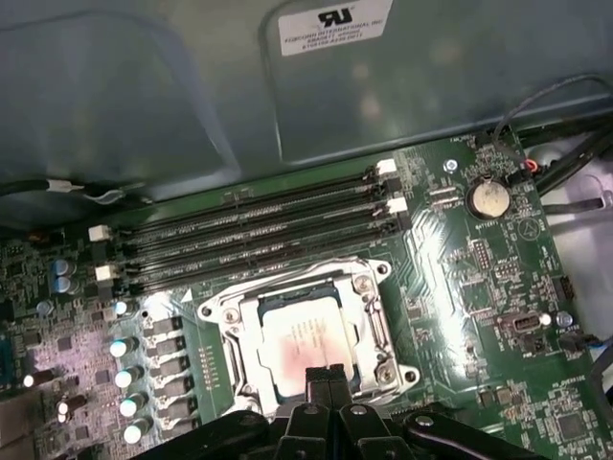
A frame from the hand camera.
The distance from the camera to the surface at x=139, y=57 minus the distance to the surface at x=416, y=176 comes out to -4 inches.
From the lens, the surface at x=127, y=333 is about 8 inches away.
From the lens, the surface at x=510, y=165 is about 8 inches away.
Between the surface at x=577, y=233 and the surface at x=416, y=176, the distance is 4 inches.
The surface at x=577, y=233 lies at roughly 9 inches from the camera.
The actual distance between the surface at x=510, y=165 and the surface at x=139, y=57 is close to 8 inches.
